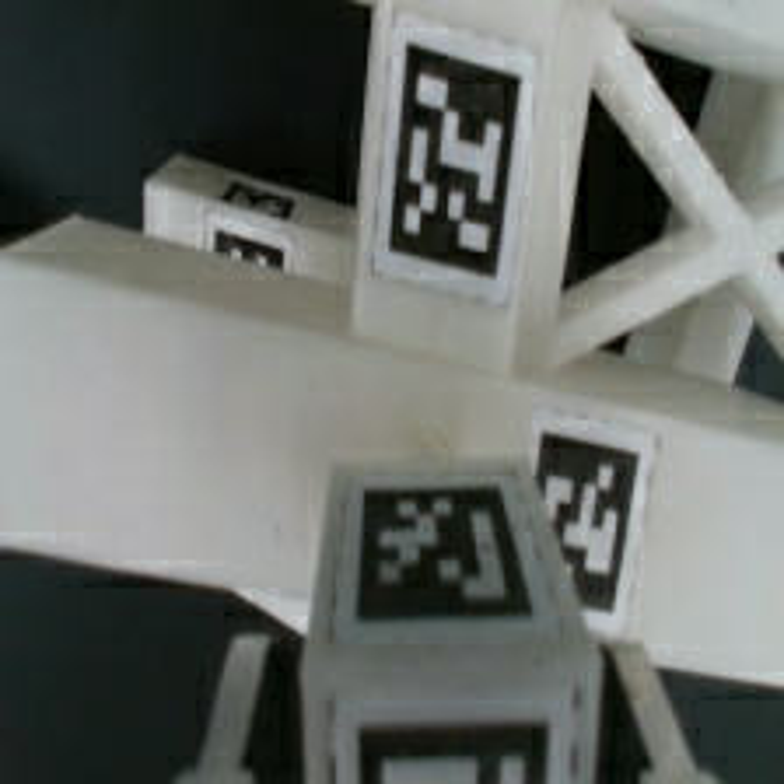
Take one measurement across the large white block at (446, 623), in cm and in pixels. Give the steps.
Real span ≈ 3.0 cm
Edge pixels: (313, 623), (582, 623)
Span in pixels = 582 - 313 = 269 px
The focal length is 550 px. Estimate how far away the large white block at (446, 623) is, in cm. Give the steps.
Depth = focal length * real span / span in pixels = 550 * 3.0 / 269 = 6.1 cm
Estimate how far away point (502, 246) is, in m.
0.100
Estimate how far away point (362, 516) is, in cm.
7.5
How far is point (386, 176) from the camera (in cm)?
9.6
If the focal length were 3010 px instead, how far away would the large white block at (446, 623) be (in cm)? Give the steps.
Depth = focal length * real span / span in pixels = 3010 * 3.0 / 269 = 33.6 cm
